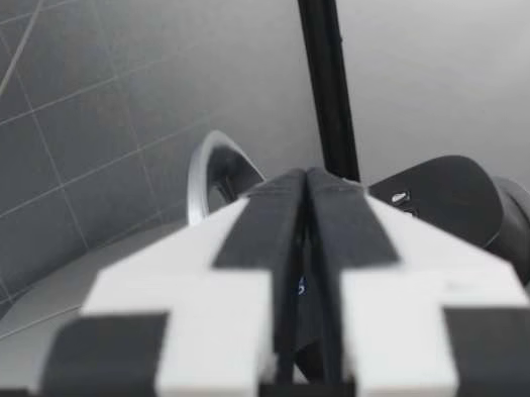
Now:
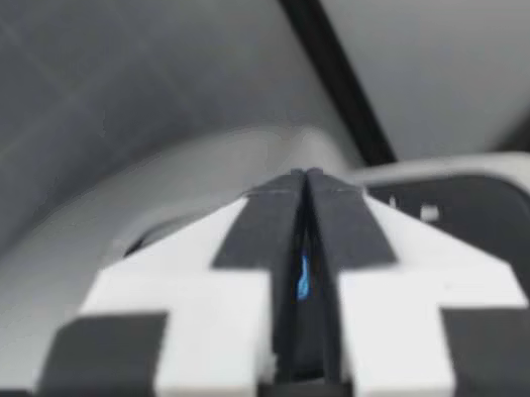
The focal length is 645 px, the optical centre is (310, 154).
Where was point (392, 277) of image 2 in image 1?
on the gripper
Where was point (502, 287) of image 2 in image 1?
on the gripper
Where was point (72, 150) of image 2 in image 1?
[121, 198]
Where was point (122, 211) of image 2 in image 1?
hidden
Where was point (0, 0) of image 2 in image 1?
[120, 50]
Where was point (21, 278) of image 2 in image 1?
[63, 297]
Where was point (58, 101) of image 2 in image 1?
[128, 150]
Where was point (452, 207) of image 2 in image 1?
hidden
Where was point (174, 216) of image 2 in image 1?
hidden
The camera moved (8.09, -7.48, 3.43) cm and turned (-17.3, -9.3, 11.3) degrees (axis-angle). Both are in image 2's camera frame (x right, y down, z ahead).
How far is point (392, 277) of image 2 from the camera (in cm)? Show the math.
In image 1: it moves with the camera, so can't triangulate
Depth ≈ 6.7 cm
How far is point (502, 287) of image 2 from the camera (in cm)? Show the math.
In image 1: it moves with the camera, so can't triangulate
Depth ≈ 6.4 cm
